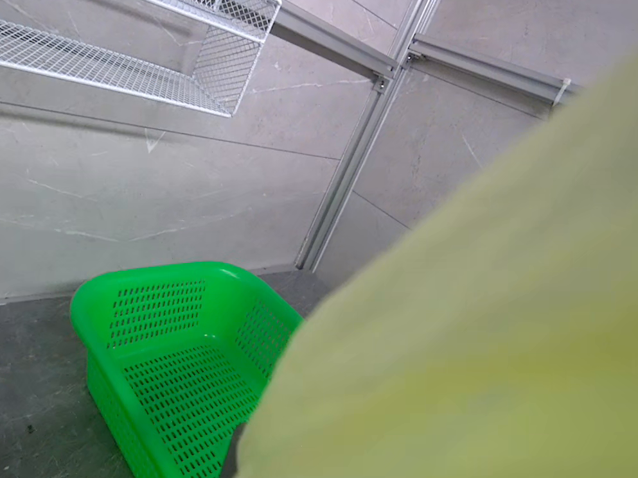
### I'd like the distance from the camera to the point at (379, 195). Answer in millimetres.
Roughly 904 millimetres.

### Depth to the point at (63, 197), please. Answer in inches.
Roughly 19.3 inches.

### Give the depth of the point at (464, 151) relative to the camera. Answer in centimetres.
Roughly 80.3 centimetres.

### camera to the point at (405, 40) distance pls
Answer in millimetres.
Roughly 818 millimetres.

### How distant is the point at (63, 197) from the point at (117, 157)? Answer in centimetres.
Roughly 8.0 centimetres.

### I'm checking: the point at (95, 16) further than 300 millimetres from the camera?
Yes.

